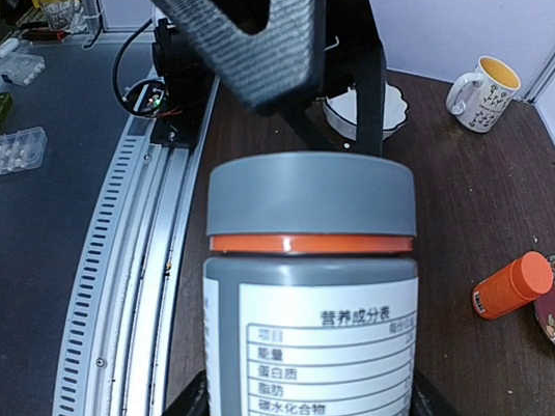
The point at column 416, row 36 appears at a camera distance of 62 centimetres.
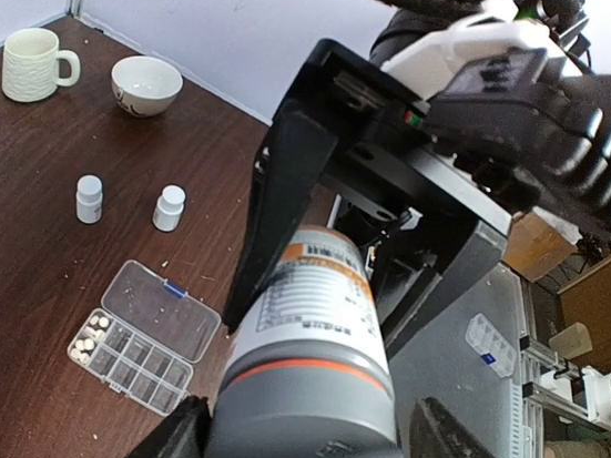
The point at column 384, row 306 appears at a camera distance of 15 centimetres.
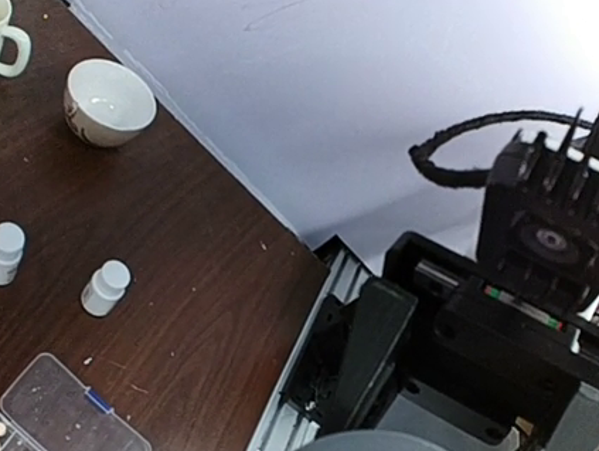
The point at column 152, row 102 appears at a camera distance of 56 centimetres.
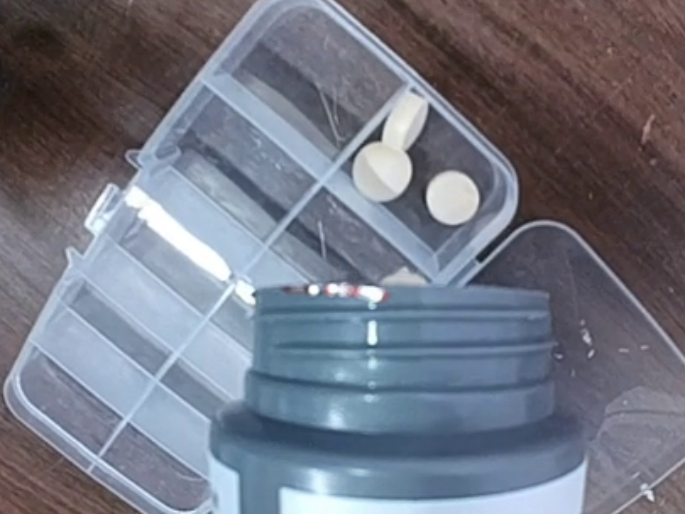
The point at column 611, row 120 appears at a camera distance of 12 centimetres.
